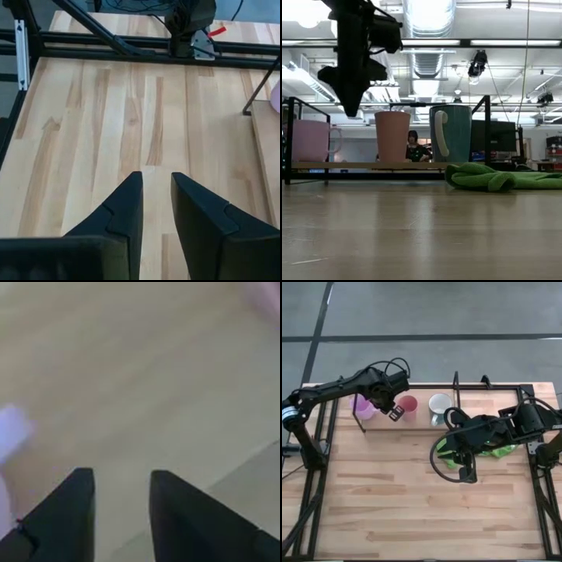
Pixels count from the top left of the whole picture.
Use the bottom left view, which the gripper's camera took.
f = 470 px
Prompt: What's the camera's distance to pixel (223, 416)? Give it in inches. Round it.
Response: 9 in

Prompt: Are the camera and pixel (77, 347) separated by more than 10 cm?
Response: Yes

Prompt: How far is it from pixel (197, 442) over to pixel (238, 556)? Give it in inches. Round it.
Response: 7 in

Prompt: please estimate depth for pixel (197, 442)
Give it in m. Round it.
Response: 0.24 m

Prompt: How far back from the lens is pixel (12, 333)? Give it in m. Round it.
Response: 0.22 m

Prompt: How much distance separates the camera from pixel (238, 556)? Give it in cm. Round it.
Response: 7 cm

